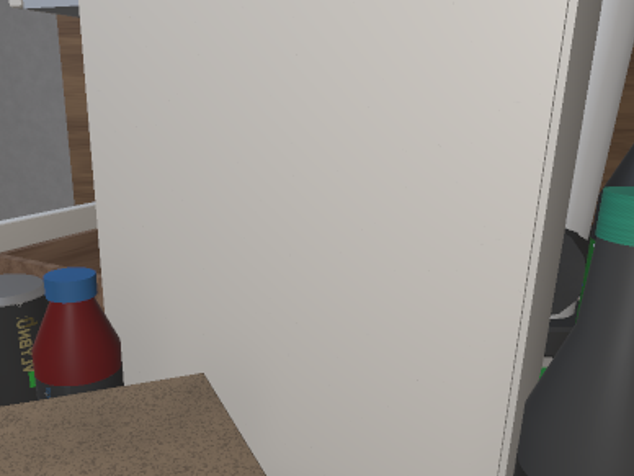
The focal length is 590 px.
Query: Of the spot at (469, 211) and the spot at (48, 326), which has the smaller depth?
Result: the spot at (469, 211)
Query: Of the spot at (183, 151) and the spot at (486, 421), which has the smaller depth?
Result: the spot at (486, 421)
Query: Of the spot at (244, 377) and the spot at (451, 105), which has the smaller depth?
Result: the spot at (451, 105)
